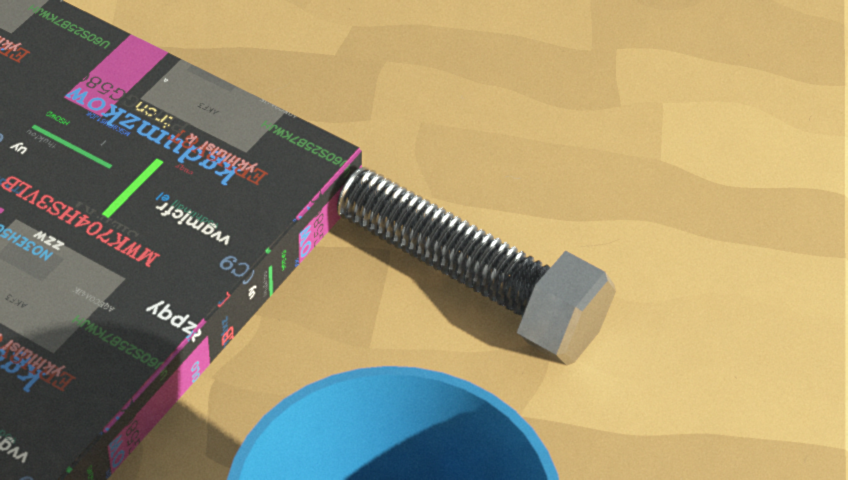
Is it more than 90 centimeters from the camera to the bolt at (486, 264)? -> no
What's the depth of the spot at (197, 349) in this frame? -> 65.1 centimeters
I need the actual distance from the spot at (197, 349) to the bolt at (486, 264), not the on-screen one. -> 9.8 centimeters
